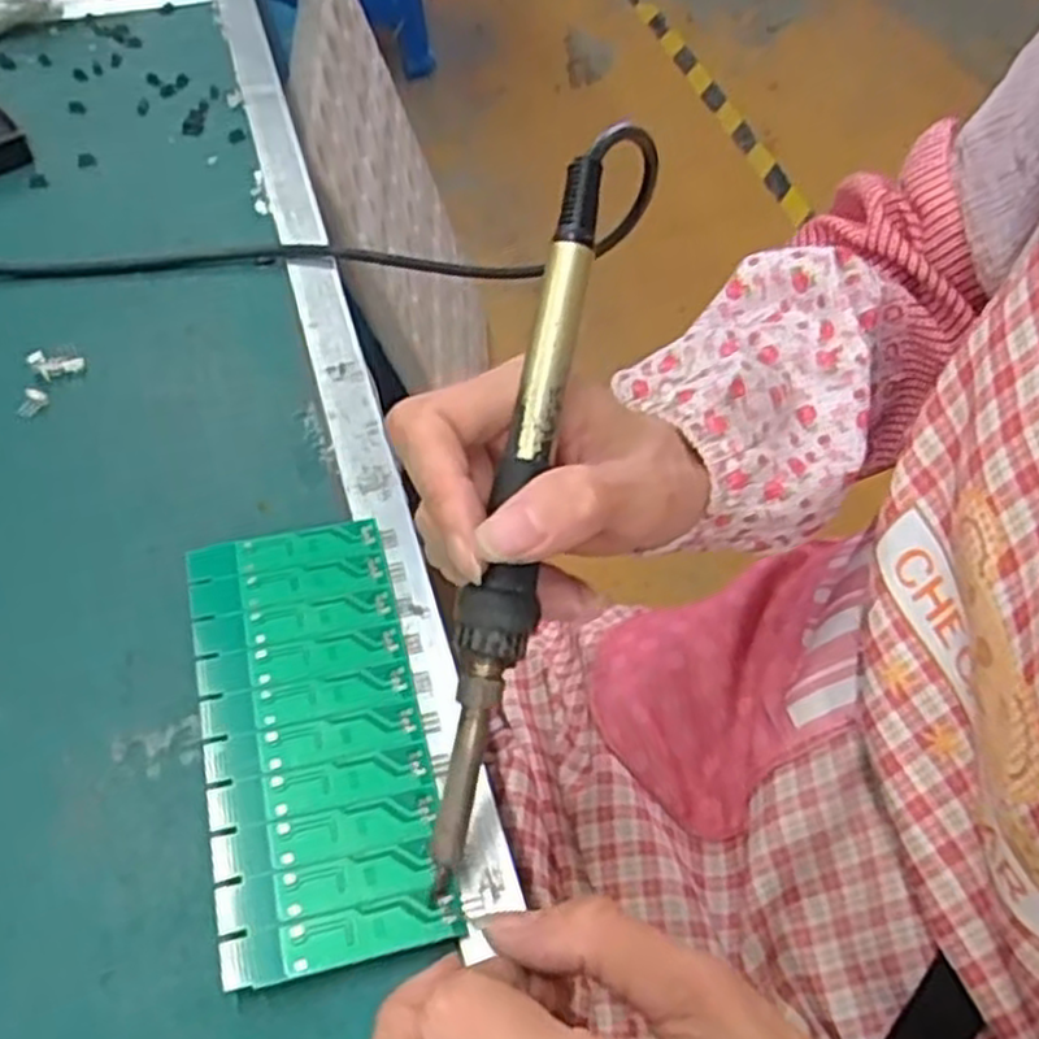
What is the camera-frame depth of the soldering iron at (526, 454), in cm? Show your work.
Edges: (629, 125), (433, 896)
Real span parallel to the image plane ≈ 21.6 cm
Span in pixels = sqrt((629 - 433)^2 + (896 - 125)^2) = 796 px
Focal length ≈ 980 px
Depth = focal length * real span / span in pixels = 980 * 21.6 / 796 = 26.6 cm
